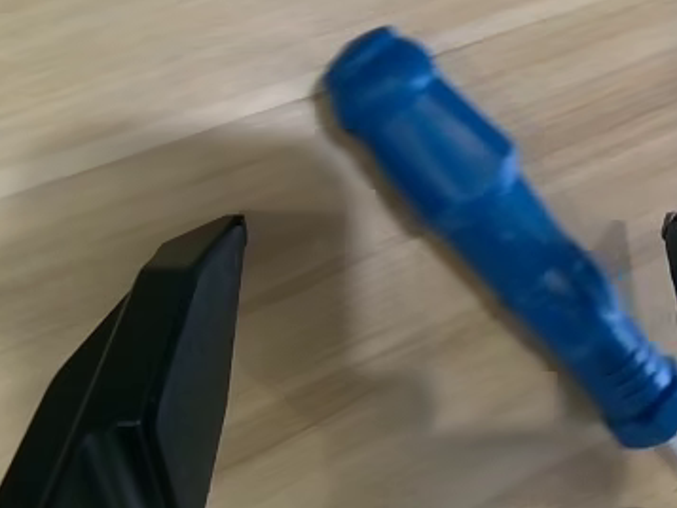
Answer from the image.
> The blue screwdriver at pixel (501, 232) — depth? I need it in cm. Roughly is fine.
13 cm
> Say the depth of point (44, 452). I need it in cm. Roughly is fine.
8 cm
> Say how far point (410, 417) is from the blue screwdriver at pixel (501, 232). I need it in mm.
41 mm
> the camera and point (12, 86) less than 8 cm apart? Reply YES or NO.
NO
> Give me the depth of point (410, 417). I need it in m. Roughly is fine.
0.14 m
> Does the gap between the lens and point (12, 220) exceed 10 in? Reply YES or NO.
NO
